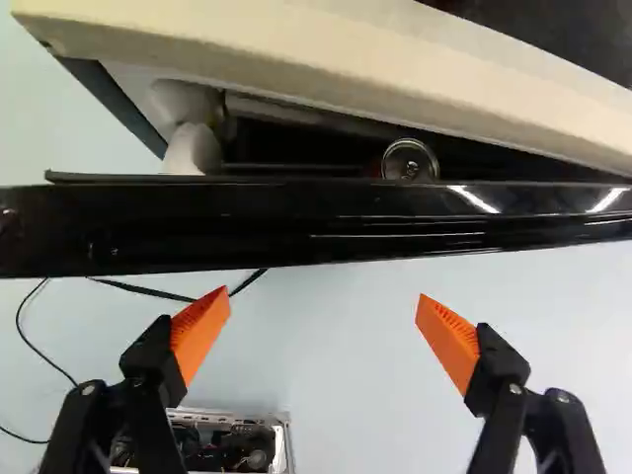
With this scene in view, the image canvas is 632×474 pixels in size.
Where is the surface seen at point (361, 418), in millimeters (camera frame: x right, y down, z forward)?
(151, 675, 933)

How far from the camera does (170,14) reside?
10.6 centimetres

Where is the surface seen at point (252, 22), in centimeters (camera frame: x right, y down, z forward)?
(-3.5, -11.0, 11.3)

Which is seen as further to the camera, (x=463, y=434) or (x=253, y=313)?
(x=463, y=434)

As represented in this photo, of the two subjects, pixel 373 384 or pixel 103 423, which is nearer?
pixel 103 423

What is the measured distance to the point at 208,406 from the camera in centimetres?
80.5

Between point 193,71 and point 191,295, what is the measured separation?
0.783 m

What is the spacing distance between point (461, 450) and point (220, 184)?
1.451 metres

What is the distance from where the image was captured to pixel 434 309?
0.523 feet

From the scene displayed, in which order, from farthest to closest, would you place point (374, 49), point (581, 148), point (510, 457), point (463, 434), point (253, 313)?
1. point (463, 434)
2. point (253, 313)
3. point (581, 148)
4. point (374, 49)
5. point (510, 457)

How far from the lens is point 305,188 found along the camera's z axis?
0.139m

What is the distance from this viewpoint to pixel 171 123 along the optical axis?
0.578 feet

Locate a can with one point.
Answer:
(410,160)

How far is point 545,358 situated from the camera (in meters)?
1.143

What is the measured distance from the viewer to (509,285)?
1118 mm

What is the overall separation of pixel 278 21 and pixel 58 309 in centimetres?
99.6

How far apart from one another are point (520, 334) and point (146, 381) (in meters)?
1.487

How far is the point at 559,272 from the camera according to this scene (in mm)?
1189
